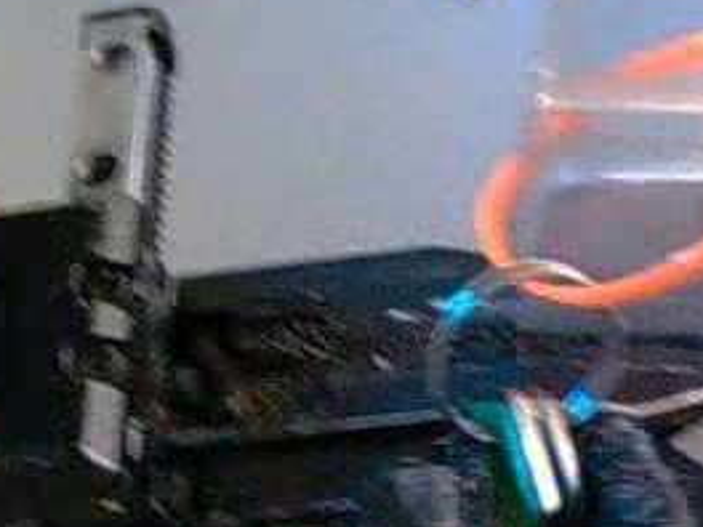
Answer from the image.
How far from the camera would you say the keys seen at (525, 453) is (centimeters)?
10.1
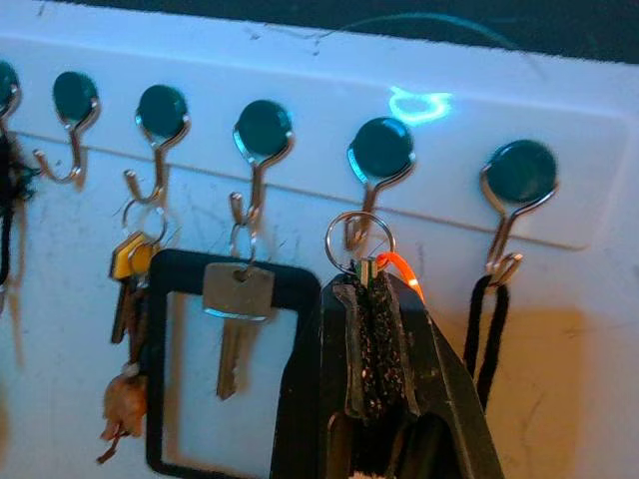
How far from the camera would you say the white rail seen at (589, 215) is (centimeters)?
11.4
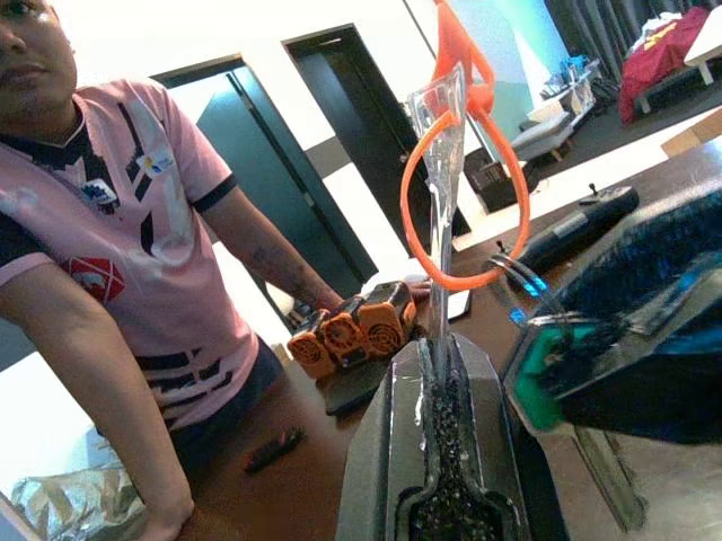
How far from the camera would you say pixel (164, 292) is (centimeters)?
71.6
